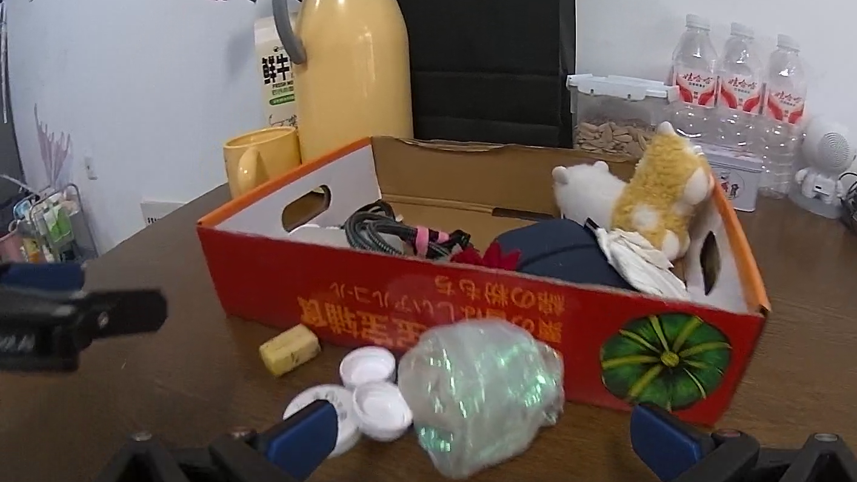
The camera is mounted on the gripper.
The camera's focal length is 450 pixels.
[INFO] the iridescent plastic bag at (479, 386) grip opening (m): 0.063
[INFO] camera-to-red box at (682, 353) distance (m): 0.183
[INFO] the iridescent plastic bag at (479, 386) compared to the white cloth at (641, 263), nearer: iridescent plastic bag
